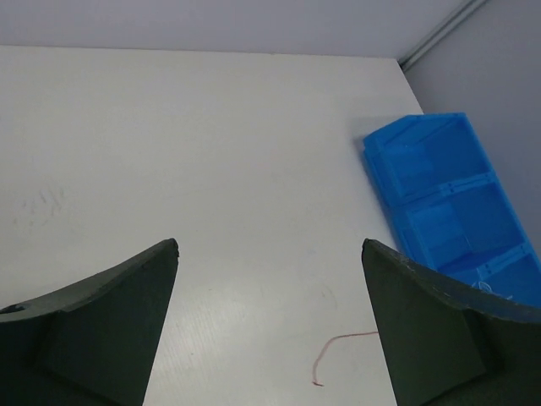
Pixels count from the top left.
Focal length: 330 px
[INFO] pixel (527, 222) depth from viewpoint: 75.5 cm
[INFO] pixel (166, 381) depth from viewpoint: 39.0 cm
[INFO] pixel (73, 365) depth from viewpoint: 7.2 cm
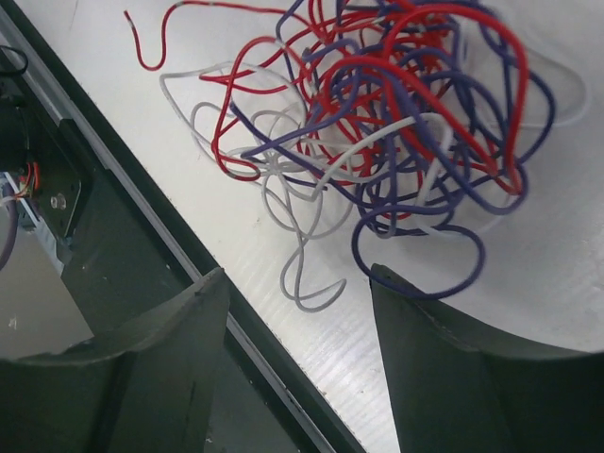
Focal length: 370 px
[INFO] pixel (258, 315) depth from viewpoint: 21.5 cm
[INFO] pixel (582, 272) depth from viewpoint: 12.4 cm
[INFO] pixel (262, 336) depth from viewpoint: 21.5 cm
